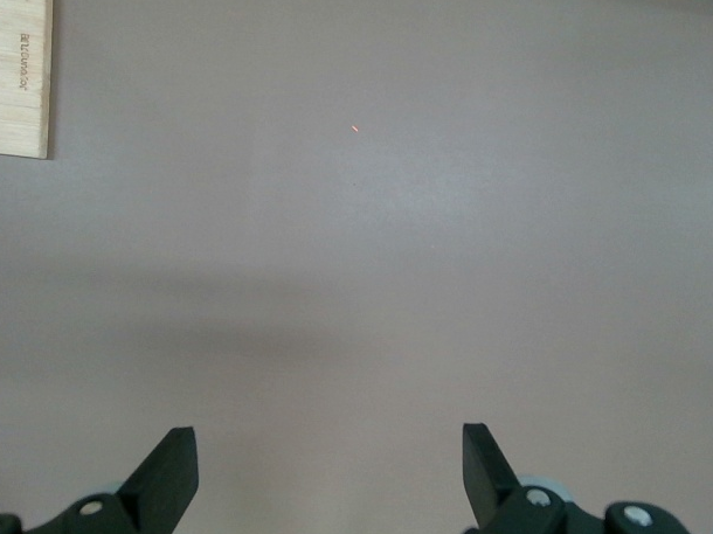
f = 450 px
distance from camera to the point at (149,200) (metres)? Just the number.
0.624
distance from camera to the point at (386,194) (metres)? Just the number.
0.631
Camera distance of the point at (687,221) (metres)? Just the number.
0.646
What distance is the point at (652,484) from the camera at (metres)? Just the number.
0.690
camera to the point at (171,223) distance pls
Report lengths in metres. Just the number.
0.628
